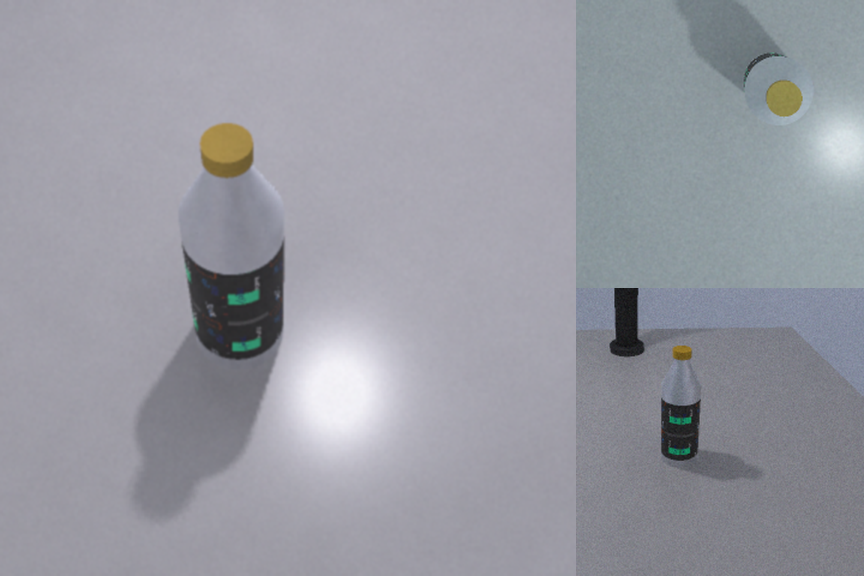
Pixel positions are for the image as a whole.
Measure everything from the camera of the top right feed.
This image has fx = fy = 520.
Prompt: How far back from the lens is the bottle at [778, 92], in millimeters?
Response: 426 mm, roughly.

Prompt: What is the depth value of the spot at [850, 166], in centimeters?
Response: About 64.8 cm.

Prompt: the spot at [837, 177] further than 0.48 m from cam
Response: Yes

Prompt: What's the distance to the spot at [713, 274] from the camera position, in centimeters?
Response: That's 68.5 cm.

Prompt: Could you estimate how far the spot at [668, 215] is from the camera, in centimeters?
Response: Roughly 67.1 cm from the viewpoint.

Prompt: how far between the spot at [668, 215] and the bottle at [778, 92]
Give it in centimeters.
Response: Approximately 30.2 cm.

